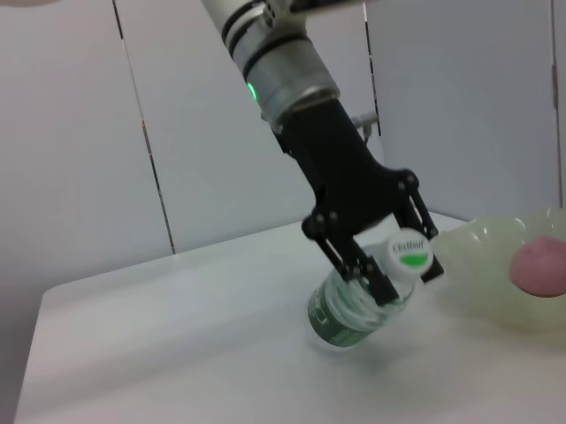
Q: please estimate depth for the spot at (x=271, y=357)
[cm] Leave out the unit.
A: 48.8
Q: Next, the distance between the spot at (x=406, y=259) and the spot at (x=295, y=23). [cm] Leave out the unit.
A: 18.6
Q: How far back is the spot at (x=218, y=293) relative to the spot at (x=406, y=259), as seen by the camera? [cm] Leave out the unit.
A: 29.8
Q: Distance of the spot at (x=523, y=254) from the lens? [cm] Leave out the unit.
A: 52.6
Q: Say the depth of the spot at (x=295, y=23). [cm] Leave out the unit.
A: 38.9
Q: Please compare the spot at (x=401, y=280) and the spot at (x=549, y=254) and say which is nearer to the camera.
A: spot at (x=401, y=280)
